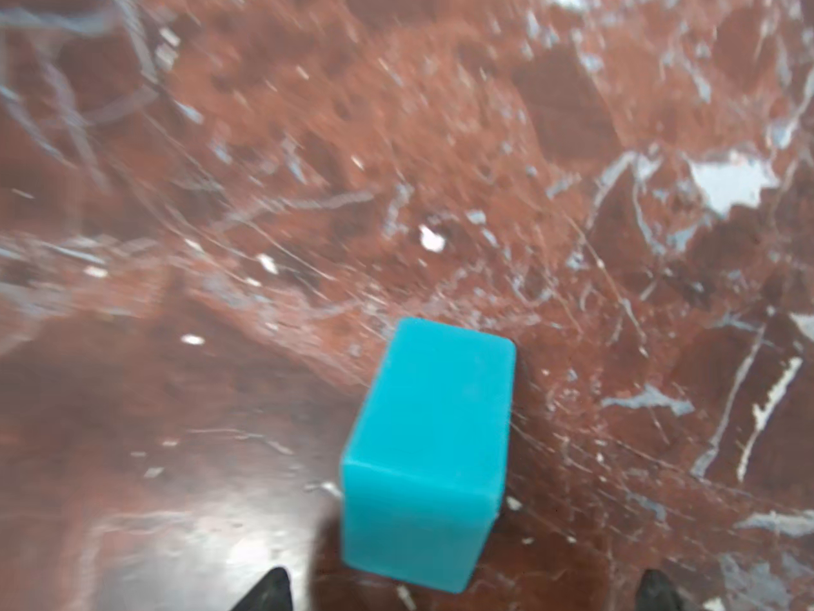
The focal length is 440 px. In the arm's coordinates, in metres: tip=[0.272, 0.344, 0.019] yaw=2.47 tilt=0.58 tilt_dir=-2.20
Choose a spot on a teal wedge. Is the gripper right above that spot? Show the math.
Teal wedge: pixel (427, 451)
Spot straight below the gripper: (453, 588)
Gap right in the picture ≈ -0.004 m
Gap up in the picture ≈ 0.029 m
Picture right, in the arm's axes = (cos(yaw), sin(yaw)) = (cos(2.47), sin(2.47)) = (-0.783, 0.622)
Picture up, in the arm's axes = (-sin(yaw), cos(yaw)) = (-0.622, -0.783)
Move = gap right · picture right + gap up · picture up = -0.004 · (-0.783, 0.622) + 0.029 · (-0.622, -0.783) = (-0.015, -0.025) m
Goal = tip + move = (0.272, 0.344) + (-0.015, -0.025) = (0.257, 0.319) m
Distance to move = √((-0.015)² + (-0.025)²) = 0.029 m
Lined up (within 0.02 m)? 0.029 ≥ 0.02, so no
